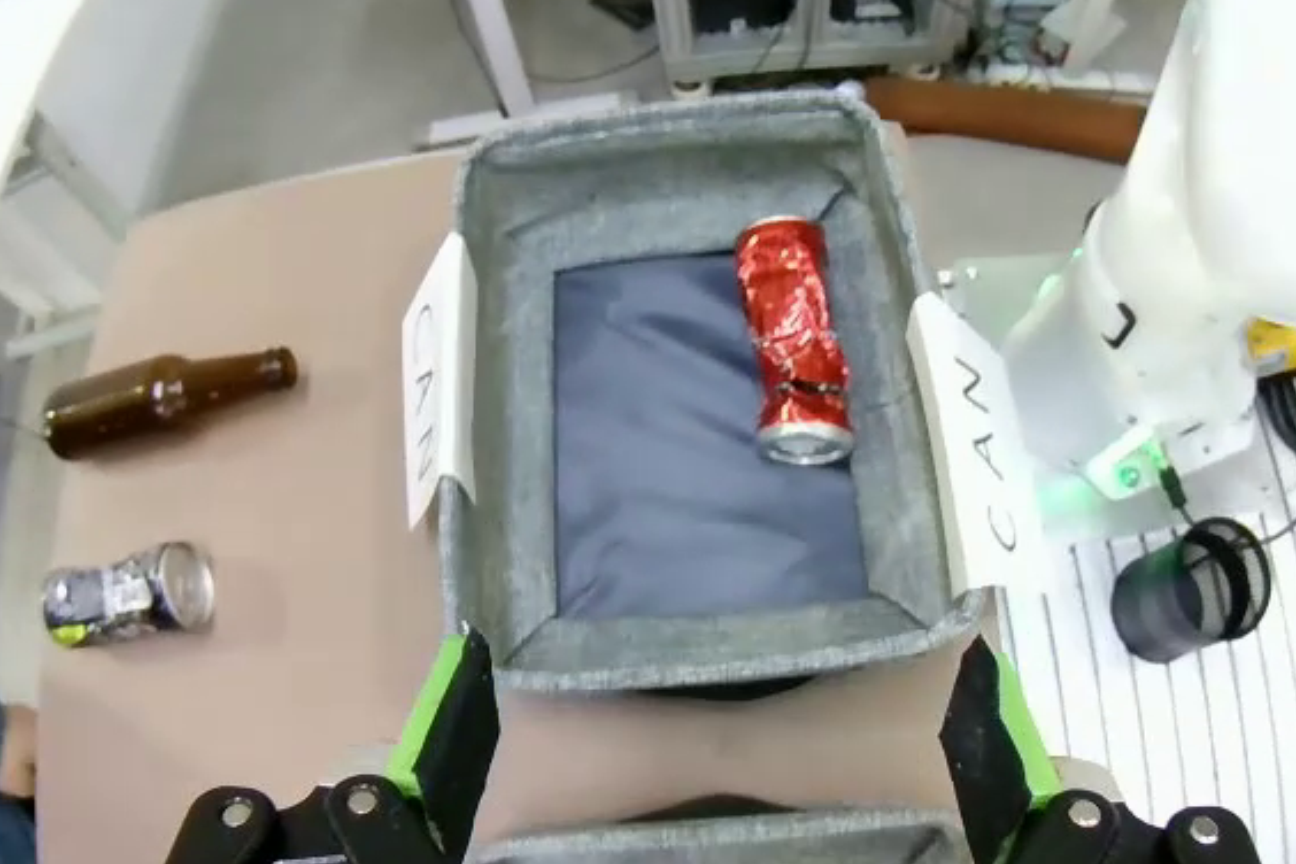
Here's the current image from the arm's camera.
The true length of the red can seen at [793, 334], not its pixel size, is 13.2 cm.
The red can seen at [793, 334] sits 41.6 cm from the camera.
The estimated width of the red can seen at [793, 334] is 4.2 cm.
The red can seen at [793, 334] and the basket seen at [685, 630] are 15.7 cm apart.
